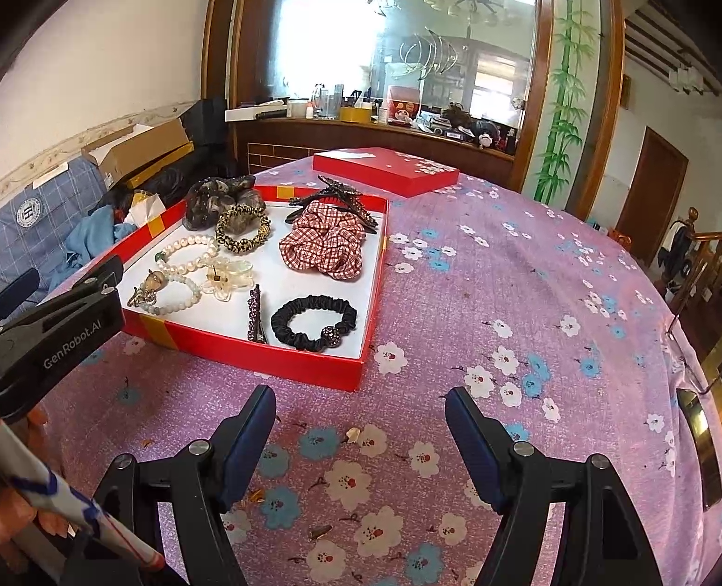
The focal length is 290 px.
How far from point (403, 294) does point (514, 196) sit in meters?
0.574

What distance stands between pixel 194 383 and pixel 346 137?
0.950 m

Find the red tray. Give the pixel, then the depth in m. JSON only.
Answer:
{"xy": [272, 349], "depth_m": 0.145}

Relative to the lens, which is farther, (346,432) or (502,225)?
(502,225)

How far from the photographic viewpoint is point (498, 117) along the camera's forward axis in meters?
0.784

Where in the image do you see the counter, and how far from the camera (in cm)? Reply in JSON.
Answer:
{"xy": [529, 281], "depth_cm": 29.4}

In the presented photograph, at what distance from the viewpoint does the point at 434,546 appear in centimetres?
9.1

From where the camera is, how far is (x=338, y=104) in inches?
33.90

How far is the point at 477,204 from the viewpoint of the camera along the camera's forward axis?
19.71 inches

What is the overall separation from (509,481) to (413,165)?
0.588 m

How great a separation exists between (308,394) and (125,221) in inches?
37.44

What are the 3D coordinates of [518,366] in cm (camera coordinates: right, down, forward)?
(11.9, 5.4, 18.9)

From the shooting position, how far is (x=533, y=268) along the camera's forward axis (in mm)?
324

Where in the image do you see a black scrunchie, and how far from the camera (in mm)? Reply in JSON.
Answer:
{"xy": [314, 321], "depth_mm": 201}

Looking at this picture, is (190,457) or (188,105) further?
(188,105)

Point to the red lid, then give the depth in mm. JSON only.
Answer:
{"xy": [384, 172], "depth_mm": 473}

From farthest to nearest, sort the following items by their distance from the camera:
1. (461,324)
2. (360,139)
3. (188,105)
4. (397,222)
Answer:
(188,105), (360,139), (397,222), (461,324)

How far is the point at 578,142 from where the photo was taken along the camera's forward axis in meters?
0.685

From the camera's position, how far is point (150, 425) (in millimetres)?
120

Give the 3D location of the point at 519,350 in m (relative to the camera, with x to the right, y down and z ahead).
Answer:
(0.127, 0.044, 0.201)

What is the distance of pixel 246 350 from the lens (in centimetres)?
15.0

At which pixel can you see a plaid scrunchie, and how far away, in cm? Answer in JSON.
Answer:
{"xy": [324, 244], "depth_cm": 24.1}
